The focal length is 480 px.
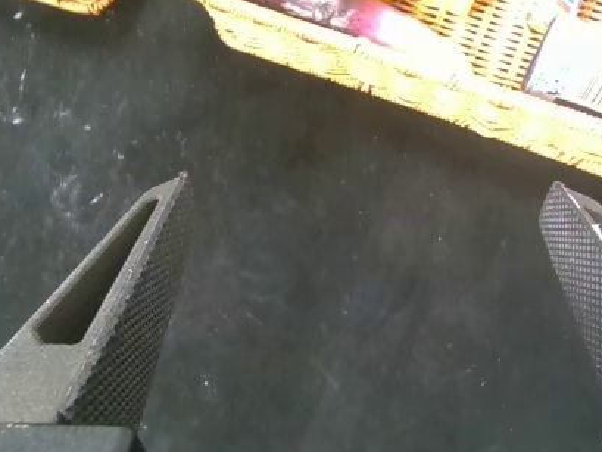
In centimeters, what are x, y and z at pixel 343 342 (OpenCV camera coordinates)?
(2.8, 7.5, 30.7)

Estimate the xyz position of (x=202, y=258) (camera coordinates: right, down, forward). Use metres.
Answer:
(-0.068, 0.022, 0.339)

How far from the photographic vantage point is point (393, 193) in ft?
1.022

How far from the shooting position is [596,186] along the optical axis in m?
0.282

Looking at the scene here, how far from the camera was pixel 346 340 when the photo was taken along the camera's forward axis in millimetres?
307

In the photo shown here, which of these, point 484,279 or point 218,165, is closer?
point 484,279

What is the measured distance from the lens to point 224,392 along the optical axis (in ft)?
1.058

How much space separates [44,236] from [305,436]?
0.242 metres

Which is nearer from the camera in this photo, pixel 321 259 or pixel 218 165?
pixel 321 259

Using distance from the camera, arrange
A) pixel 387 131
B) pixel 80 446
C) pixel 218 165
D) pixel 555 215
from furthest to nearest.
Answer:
pixel 218 165
pixel 387 131
pixel 555 215
pixel 80 446

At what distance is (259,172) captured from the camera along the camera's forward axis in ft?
1.103

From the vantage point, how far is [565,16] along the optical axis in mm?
244

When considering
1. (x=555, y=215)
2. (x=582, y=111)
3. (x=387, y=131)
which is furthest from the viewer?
(x=387, y=131)

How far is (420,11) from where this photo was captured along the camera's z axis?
0.313 meters

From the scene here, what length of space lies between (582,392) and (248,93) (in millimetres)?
290

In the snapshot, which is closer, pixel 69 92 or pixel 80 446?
pixel 80 446

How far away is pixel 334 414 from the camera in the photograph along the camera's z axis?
303mm

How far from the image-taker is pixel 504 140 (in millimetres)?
297

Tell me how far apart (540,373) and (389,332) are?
0.093m

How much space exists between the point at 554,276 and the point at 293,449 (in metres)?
0.196

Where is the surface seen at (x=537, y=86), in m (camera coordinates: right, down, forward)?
(0.133, -0.078, 0.258)

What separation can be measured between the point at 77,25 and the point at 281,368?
1.023 feet

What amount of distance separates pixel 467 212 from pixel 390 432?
14.5 cm
